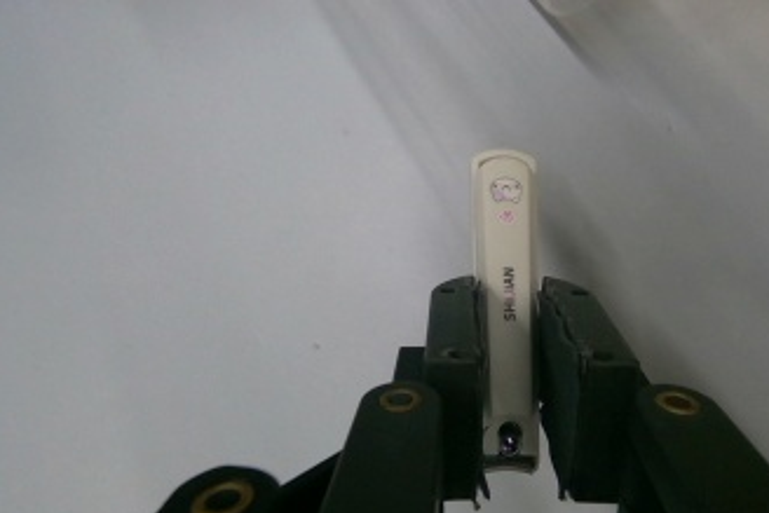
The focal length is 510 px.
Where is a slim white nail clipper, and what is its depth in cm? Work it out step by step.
Position in the image: (502, 169)
Edge pixels: (503, 150), (506, 467)
Apparent size = sqrt((506 - 503)^2 + (467 - 150)^2) = 317 px
Real size: about 5.6 cm
Distance = focal length * real size / apparent size = 510 * 5.6 / 317 = 9.0 cm
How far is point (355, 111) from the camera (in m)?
0.175
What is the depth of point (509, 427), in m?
0.088
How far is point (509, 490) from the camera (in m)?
0.133
